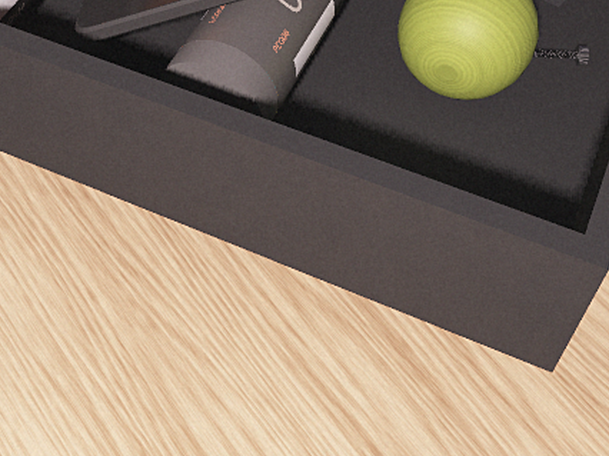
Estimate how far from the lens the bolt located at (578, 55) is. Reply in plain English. Around 19 in.
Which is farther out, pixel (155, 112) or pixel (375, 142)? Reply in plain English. Pixel (375, 142) is more distant.
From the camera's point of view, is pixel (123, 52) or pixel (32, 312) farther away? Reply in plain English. Pixel (123, 52) is more distant.
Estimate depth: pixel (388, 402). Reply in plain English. Pixel (388, 402) sits about 15 in away.
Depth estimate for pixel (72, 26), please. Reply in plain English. 20 in, roughly.
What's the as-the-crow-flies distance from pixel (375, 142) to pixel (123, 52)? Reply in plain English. It comes to 5 in.
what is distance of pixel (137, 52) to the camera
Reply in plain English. Approximately 19 in.
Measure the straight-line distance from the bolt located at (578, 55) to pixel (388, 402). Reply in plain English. Looks like 8 in.
